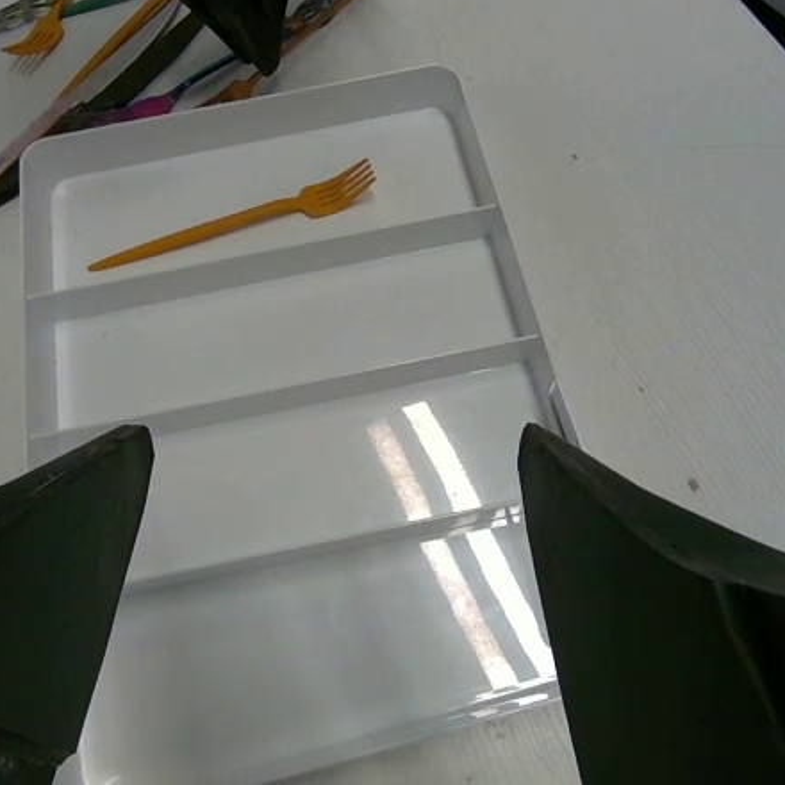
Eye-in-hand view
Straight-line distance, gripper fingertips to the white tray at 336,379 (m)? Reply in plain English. Distance from the claw tips to the white tray at 336,379 is estimated at 0.221 m.
